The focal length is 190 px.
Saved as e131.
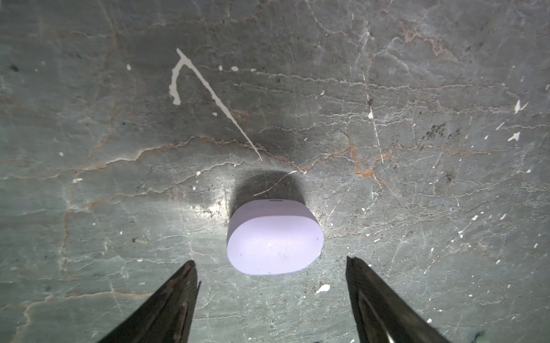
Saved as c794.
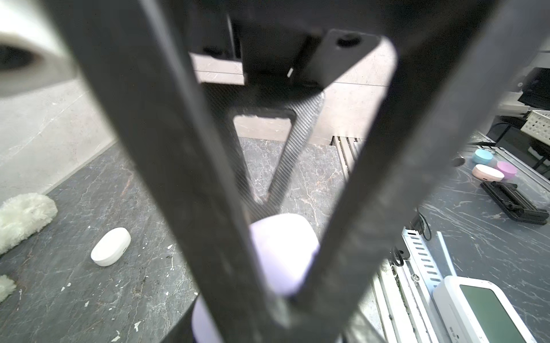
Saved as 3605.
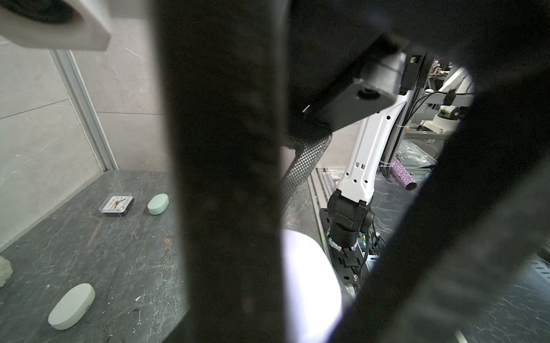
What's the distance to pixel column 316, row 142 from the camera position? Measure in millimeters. 116 millimetres
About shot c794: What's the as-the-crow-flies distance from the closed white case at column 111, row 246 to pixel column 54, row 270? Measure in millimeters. 94 millimetres
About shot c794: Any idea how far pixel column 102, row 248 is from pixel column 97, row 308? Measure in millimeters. 83 millimetres
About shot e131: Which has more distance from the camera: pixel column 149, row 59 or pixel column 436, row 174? pixel column 436, row 174
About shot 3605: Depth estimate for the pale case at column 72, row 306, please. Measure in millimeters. 318 millimetres
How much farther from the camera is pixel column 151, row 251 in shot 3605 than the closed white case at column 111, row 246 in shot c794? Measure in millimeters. 100 millimetres
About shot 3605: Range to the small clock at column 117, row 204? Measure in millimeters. 513 millimetres
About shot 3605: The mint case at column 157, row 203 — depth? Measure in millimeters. 523 millimetres
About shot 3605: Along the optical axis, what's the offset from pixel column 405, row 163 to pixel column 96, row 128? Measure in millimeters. -141 millimetres
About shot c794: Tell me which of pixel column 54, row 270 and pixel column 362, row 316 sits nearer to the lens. pixel column 362, row 316
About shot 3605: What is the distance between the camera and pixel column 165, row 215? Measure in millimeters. 519 millimetres
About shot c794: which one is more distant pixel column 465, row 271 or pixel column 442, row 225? pixel column 442, row 225
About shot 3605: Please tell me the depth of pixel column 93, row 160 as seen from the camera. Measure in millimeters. 667 millimetres
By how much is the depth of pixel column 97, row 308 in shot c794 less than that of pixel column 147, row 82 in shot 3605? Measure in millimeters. 309 millimetres
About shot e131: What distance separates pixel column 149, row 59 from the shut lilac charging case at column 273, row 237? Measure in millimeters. 109 millimetres
